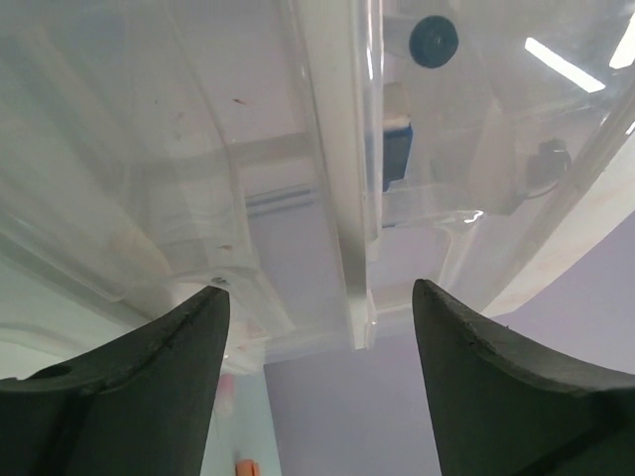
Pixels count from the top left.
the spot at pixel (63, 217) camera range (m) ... 0.102
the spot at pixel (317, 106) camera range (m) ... 0.072
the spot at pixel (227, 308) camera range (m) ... 0.138
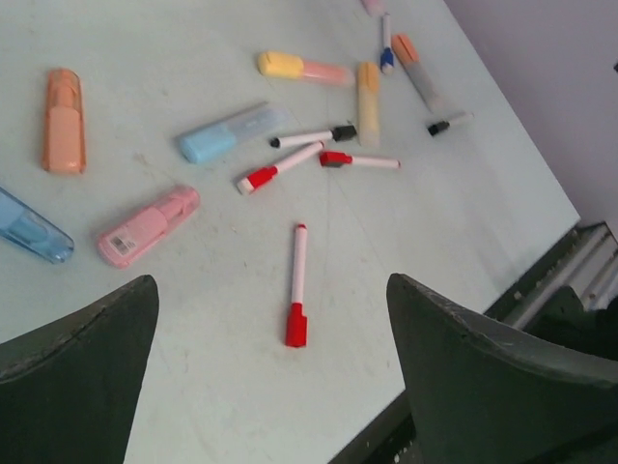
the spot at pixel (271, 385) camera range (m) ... 0.303
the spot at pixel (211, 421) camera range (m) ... 0.271
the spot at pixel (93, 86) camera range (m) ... 0.308
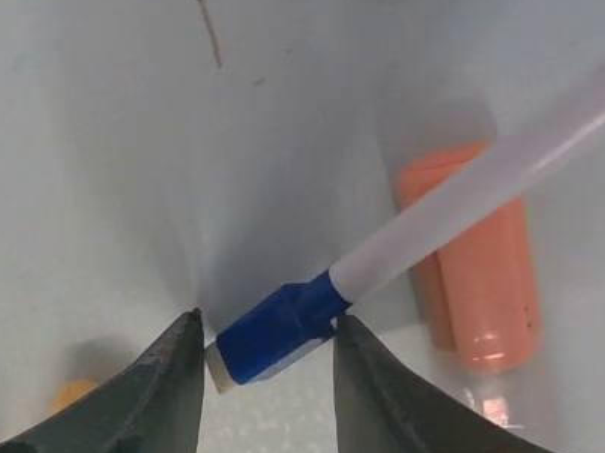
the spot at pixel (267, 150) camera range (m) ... 0.140
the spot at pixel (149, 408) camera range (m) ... 0.089
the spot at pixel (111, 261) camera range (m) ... 0.148
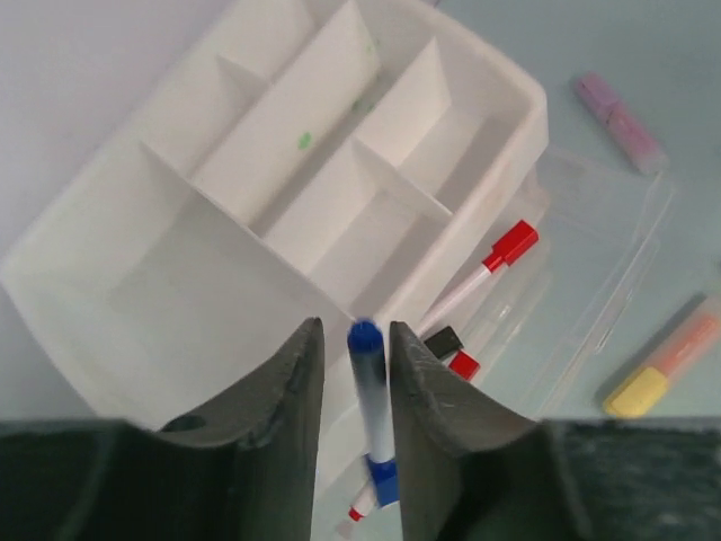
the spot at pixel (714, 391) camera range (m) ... 0.341
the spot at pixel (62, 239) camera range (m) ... 0.256
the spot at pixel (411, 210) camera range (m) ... 0.242
